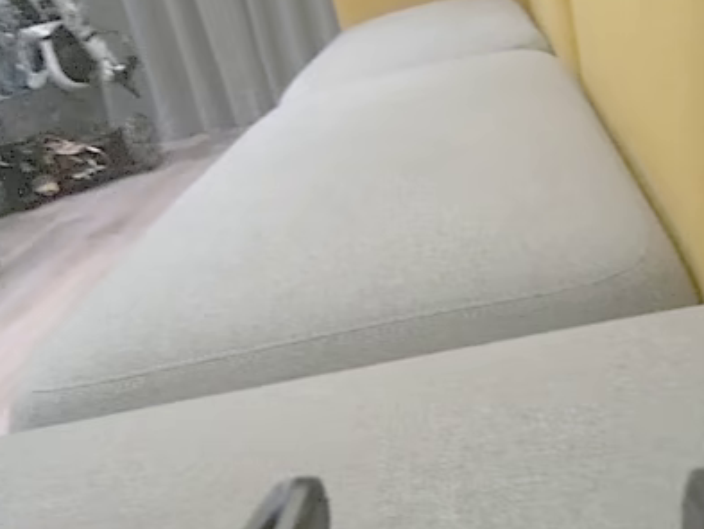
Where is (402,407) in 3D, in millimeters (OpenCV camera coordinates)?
(24, 68, 422)

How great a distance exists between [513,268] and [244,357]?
21.2 centimetres

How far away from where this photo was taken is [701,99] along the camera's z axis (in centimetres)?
59.9

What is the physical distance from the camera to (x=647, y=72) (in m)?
0.778

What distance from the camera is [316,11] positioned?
3.821 meters

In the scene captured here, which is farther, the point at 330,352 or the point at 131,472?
the point at 330,352

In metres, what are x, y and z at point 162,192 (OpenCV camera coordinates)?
(-0.598, -0.216, 3.071)

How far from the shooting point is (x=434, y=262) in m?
0.693

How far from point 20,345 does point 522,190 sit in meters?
1.469

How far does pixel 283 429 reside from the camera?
0.433 metres

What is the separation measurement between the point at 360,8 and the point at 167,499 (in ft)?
9.083

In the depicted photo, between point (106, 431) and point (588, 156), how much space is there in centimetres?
56.0

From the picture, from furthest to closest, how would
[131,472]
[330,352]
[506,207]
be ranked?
1. [506,207]
2. [330,352]
3. [131,472]

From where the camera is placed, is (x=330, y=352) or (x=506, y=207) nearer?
(x=330, y=352)

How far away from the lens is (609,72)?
3.397 feet

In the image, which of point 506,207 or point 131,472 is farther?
point 506,207

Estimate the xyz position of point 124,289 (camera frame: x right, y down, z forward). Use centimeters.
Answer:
(-19.6, 2.5, 82.4)

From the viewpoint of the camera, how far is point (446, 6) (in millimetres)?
2595

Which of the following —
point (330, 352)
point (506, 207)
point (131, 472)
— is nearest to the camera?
point (131, 472)

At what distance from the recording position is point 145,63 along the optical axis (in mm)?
3937

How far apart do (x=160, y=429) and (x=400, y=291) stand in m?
0.248

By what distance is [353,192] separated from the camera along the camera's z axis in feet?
2.843

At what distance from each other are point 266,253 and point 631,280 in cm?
31.0
